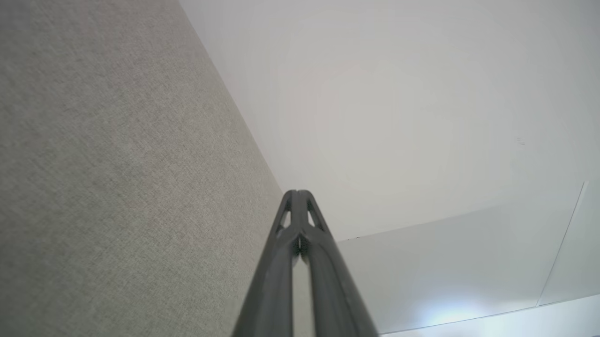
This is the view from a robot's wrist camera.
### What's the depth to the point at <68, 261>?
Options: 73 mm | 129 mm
129 mm

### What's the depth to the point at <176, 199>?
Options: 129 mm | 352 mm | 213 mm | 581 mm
213 mm

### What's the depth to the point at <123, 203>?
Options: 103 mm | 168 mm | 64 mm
168 mm

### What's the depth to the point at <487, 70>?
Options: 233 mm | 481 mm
481 mm

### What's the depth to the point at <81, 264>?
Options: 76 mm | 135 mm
135 mm

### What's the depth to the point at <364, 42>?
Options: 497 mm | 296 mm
497 mm

